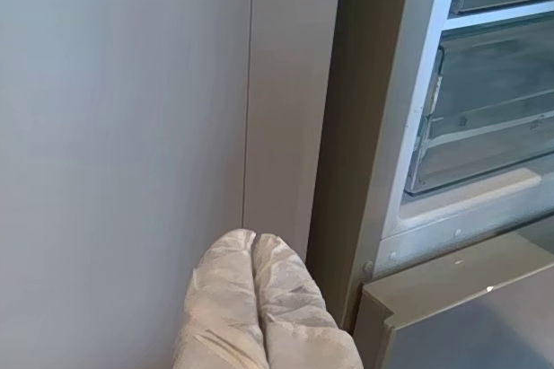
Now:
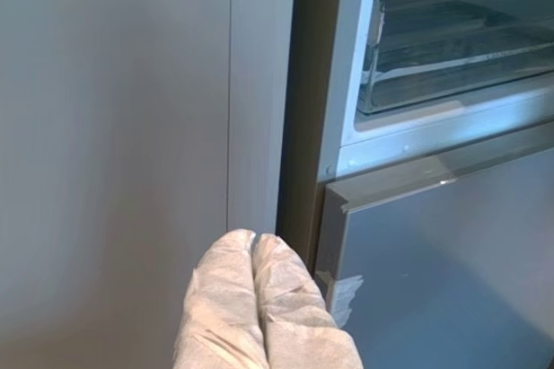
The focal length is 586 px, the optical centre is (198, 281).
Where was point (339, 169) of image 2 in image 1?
[378, 264]
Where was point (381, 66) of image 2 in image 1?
[434, 133]
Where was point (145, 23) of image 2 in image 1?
[132, 109]
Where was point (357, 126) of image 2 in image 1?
[403, 210]
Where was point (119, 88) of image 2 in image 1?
[97, 192]
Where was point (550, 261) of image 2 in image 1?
out of view
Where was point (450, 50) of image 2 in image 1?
[513, 112]
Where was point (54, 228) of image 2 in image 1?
[13, 365]
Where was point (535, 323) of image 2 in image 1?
out of view
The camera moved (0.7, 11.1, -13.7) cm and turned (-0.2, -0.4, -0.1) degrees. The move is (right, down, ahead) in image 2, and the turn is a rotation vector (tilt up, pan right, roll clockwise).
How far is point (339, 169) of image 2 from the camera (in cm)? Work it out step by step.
In image 1: (378, 264)
Lens distortion: small
Corrected for the turn = (378, 264) rotated by (0.2, 0.4, 0.1) degrees = (383, 262)
Disparity in y = 262 − 169 = 93 px
Pixels from centre = 262 − 281 = -19 px
Depth = (focal length × move down − pixels from centre × move ahead) / disparity = (586 × 11.1 − (-19) × (-13.7)) / 93 = (6504.6 − 260.3) / 93 = 6244.3 / 93 = 67.1 cm
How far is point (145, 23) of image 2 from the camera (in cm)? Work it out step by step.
In image 1: (132, 109)
Lens distortion: small
Corrected for the turn = (132, 109) rotated by (0.2, 0.4, 0.1) degrees = (136, 107)
Disparity in y = 107 − 23 = 84 px
Pixels from centre = 107 − 281 = -174 px
Depth = (focal length × move down − pixels from centre × move ahead) / disparity = (586 × 11.1 − (-174) × (-13.7)) / 84 = (6504.6 − 2383.8) / 84 = 4120.8 / 84 = 49.1 cm
